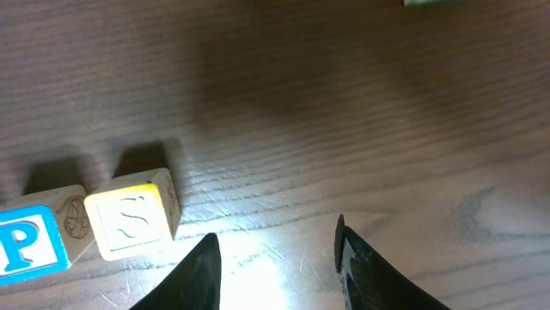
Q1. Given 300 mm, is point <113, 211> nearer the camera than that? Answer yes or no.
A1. Yes.

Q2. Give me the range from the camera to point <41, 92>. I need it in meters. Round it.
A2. The depth is 0.13 m.

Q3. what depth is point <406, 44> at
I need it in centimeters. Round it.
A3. The depth is 16 cm.

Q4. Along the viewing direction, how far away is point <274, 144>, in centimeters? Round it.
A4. Maybe 15 cm.

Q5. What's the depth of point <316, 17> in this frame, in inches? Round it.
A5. I'd estimate 6 in.

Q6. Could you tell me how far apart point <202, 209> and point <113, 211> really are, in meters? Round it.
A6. Around 0.05 m.

